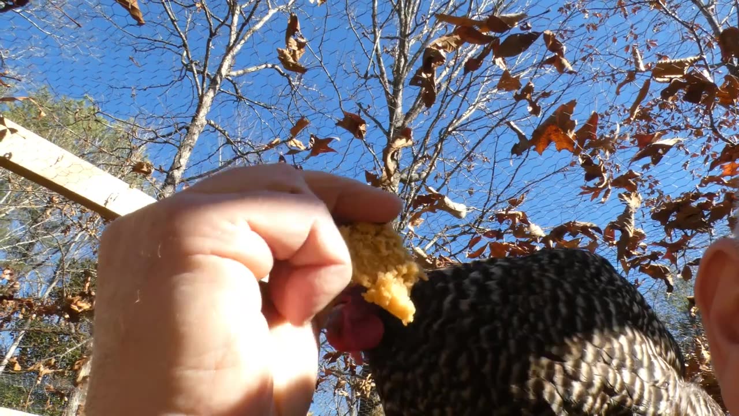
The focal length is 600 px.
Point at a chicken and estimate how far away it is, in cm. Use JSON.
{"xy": [521, 344], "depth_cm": 33.6}
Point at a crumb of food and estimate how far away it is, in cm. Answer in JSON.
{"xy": [383, 267], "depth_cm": 23.1}
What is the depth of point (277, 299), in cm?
16.4
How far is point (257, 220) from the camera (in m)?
0.146
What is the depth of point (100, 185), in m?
0.347
